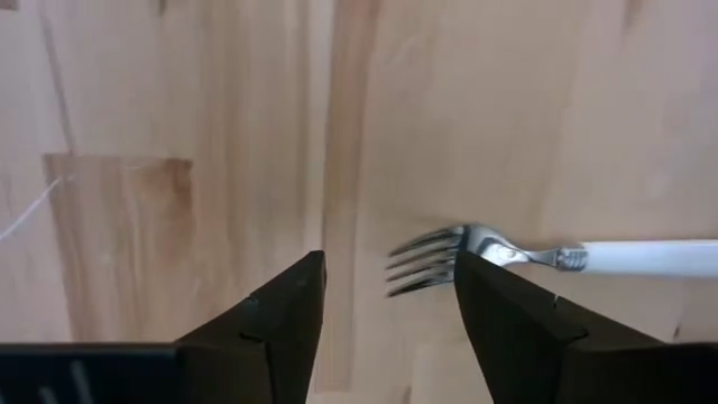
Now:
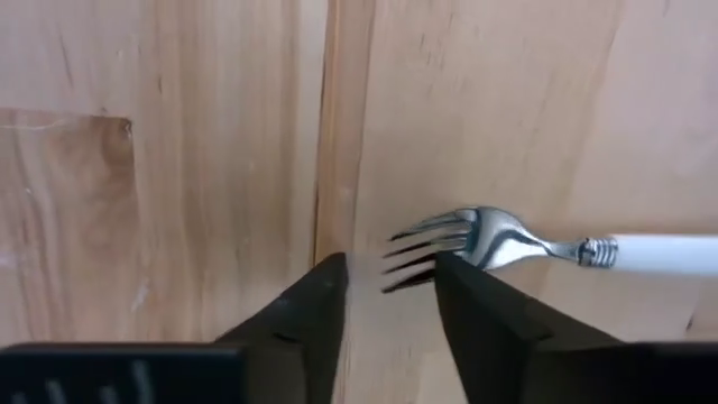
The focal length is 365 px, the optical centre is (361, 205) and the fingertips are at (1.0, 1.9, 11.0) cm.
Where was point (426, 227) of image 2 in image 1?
[422, 242]
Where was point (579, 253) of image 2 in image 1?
[556, 259]
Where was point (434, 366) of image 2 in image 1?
[428, 357]
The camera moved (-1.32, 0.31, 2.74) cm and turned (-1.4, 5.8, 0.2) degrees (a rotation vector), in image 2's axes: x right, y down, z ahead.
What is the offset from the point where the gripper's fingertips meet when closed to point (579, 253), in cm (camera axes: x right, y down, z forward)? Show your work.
In image 1: (556, 259)
Lens distortion: small
Without the rotation = (556, 259) rotated by (1.4, -5.8, -0.2) degrees = (510, 247)
Shift in x = 510 − 579 = -69 px
Pixels from centre = 510 − 361 = 149 px
Depth = (focal length × move right − pixels from centre × move ahead) ÷ shift = (365 × (-1.32) − 149 × 2.74) ÷ (-69) = (-481.8 − 408.26) ÷ (-69) = -890.06 ÷ (-69) = 12.9 cm
Right of the camera = (x − centre x) × depth ÷ focal length = (579 − 361) × 12.9 ÷ 365 = 7.7 cm
Down from the camera = (y − centre y) × depth ÷ focal length = (253 − 205) × 12.9 ÷ 365 = 1.7 cm
Offset = (right, down, depth) − fingertips = (7.7, 1.7, 12.9) − (1.0, 1.9, 11.0) = (6.7, -0.2, 1.9) cm
Between the fingers? no
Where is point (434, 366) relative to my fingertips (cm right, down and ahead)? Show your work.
In image 1: (428, 357)
Lens distortion: small
Without the rotation = (428, 357) rotated by (1.4, -5.8, -0.2) degrees = (390, 345)
Shift in x = 390 − 434 = -44 px
Pixels from centre = 390 − 361 = 29 px
Depth = (focal length × move right − pixels from centre × move ahead) ÷ shift = (365 × (-1.32) − 29 × 2.74) ÷ (-44) = (-481.8 − 79.46) ÷ (-44) = -561.26 ÷ (-44) = 12.8 cm
Right of the camera = (x − centre x) × depth ÷ focal length = (434 − 361) × 12.8 ÷ 365 = 2.6 cm
Down from the camera = (y − centre y) × depth ÷ focal length = (366 − 205) × 12.8 ÷ 365 = 5.6 cm
Offset = (right, down, depth) − fingertips = (2.6, 5.6, 12.8) − (1.0, 1.9, 11.0) = (1.6, 3.7, 1.8) cm
Between the fingers? no
